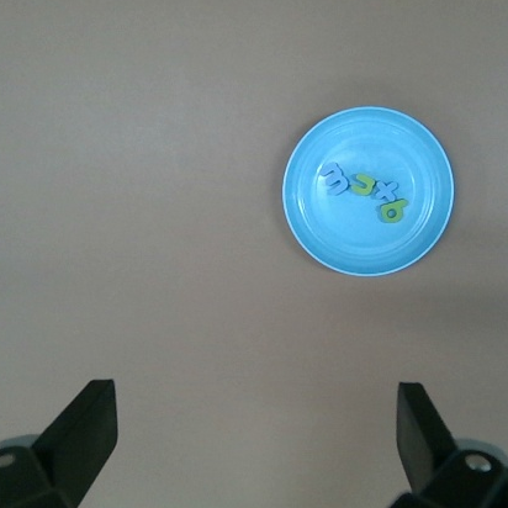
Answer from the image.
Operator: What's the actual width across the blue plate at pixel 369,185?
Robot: 19.9 centimeters.
